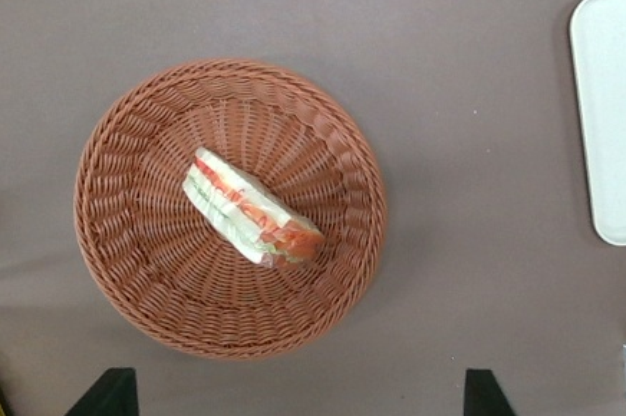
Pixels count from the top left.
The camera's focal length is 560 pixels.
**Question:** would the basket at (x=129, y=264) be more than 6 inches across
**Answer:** Yes

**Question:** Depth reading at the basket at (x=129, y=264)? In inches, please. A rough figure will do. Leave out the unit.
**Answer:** 22

